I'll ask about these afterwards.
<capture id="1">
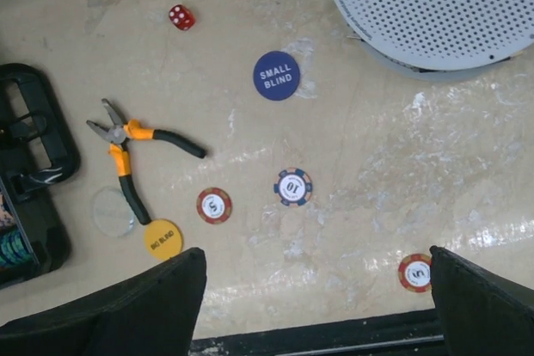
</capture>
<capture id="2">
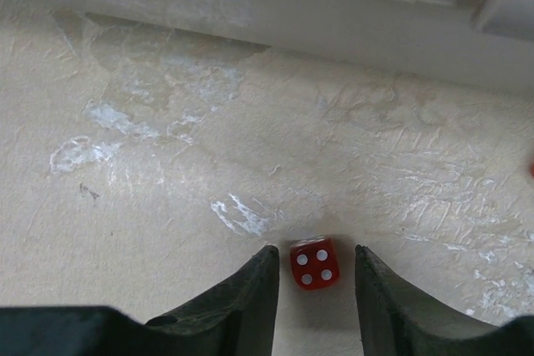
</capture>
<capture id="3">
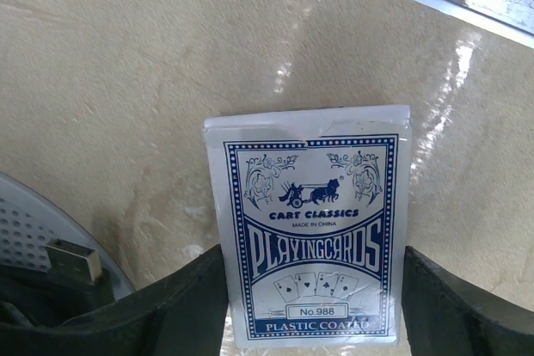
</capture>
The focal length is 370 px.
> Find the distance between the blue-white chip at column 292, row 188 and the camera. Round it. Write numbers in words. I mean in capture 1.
Thirty-eight centimetres
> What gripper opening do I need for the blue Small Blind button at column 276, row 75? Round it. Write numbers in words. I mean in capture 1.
Five centimetres
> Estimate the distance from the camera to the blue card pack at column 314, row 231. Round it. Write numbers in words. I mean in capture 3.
Thirteen centimetres
